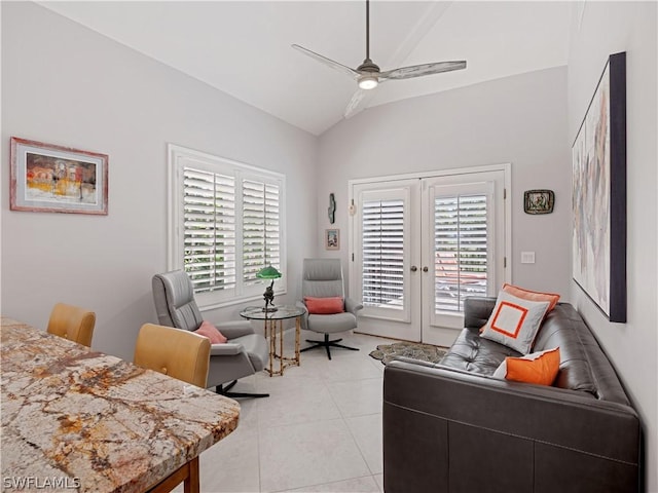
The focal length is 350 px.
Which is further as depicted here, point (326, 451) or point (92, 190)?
point (92, 190)

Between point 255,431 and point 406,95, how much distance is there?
13.8 ft

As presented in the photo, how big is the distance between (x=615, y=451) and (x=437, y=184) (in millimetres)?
3606

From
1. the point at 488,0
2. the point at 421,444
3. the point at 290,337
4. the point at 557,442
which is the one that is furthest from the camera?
the point at 290,337

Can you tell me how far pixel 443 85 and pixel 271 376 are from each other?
3932mm

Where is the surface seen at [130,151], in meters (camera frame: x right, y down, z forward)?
(-1.67, -0.80, 2.93)

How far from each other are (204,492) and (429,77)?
4.53 m

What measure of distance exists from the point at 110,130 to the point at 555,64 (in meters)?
4.41

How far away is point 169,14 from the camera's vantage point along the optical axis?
270 centimetres

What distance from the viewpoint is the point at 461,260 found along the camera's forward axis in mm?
4266

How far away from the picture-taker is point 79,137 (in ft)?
8.50

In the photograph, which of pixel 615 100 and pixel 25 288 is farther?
pixel 25 288

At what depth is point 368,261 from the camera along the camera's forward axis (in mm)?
4945

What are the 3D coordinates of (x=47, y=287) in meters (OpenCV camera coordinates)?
(-1.95, 0.28, 2.42)

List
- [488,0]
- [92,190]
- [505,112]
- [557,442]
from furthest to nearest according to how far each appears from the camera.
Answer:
[505,112], [488,0], [92,190], [557,442]

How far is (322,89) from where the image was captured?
14.1ft

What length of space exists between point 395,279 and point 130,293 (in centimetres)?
314

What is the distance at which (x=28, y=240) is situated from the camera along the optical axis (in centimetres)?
232

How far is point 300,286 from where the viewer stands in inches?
199

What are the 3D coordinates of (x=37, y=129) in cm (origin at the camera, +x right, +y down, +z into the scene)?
(-199, -80, 237)

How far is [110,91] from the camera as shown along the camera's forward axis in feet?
9.07

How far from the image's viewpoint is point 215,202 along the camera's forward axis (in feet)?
12.2
